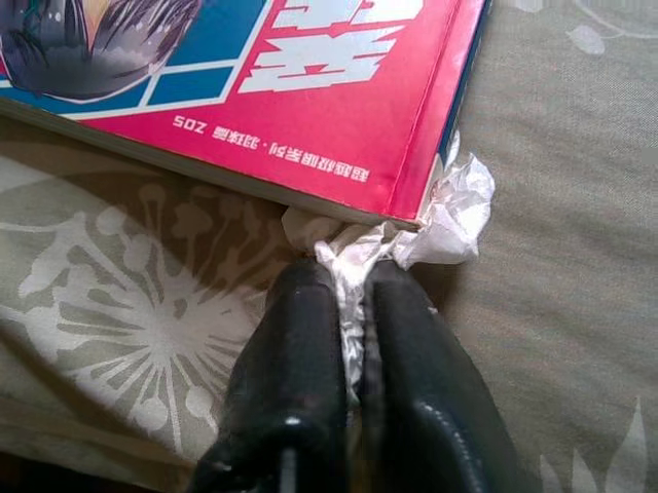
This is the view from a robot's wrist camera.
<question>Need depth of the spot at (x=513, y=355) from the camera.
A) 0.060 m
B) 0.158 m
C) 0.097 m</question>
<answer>C</answer>
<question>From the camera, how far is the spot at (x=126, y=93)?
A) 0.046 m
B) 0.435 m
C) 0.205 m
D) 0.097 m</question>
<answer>D</answer>
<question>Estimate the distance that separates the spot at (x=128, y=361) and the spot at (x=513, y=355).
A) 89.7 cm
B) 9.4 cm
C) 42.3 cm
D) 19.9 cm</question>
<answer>B</answer>
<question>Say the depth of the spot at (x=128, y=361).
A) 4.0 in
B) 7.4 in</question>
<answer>A</answer>
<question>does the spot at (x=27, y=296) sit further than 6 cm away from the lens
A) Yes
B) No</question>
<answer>A</answer>
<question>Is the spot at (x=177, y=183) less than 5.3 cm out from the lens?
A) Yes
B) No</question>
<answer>B</answer>
